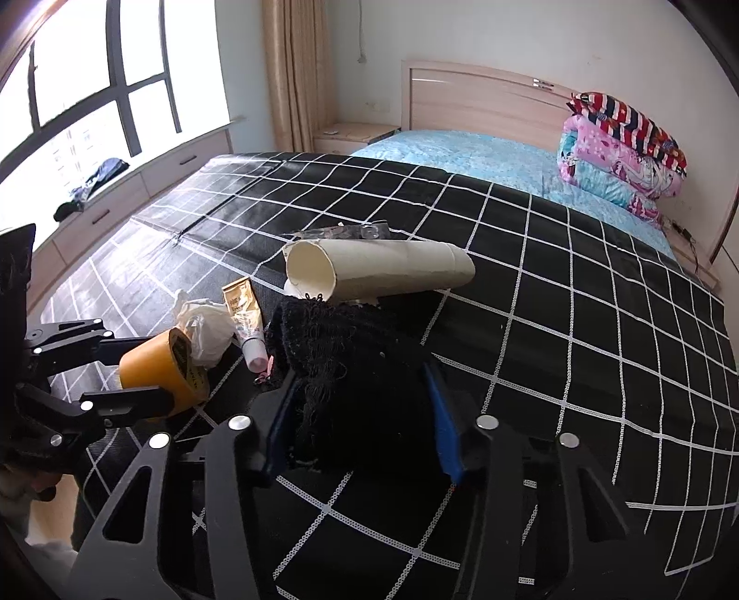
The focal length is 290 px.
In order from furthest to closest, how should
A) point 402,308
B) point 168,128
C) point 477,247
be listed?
1. point 168,128
2. point 477,247
3. point 402,308

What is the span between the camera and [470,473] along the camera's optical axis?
6.2cm

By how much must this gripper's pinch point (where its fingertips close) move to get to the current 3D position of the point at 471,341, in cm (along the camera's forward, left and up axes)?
(3.7, -6.3, 1.2)

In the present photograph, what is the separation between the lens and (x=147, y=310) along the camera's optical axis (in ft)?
0.67

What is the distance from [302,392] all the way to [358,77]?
7.301 ft

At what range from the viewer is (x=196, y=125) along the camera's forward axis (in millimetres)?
1398

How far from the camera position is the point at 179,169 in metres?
1.12

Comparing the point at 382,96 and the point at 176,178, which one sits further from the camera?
the point at 382,96

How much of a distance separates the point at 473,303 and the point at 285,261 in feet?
0.50

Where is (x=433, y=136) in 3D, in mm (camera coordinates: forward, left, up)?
(1439, -380, 971)

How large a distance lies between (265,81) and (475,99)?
50.61 inches

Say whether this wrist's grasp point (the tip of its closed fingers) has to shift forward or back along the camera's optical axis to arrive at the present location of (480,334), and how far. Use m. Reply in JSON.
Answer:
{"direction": "forward", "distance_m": 0.040}

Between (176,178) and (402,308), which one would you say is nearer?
(402,308)

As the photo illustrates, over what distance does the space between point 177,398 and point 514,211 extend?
0.33 metres

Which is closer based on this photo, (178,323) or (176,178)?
(178,323)

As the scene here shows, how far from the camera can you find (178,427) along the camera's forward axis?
133mm

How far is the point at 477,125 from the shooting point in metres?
1.43

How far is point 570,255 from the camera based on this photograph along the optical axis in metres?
0.21

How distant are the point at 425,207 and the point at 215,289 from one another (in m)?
0.21

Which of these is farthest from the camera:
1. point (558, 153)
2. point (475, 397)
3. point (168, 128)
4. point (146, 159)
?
point (168, 128)

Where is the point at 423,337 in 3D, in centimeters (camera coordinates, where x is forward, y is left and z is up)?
(17.1, -3.4, -2.2)

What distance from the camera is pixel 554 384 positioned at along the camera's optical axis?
13.9 centimetres

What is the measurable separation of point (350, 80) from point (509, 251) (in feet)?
7.00

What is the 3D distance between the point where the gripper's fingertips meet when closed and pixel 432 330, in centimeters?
6.2

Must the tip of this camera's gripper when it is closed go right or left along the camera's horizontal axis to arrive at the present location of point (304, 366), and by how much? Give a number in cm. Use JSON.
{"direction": "left", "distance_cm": 2.3}

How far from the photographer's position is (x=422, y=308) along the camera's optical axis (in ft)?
0.61

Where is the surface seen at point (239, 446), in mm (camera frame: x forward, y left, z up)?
(64, 35, -40)
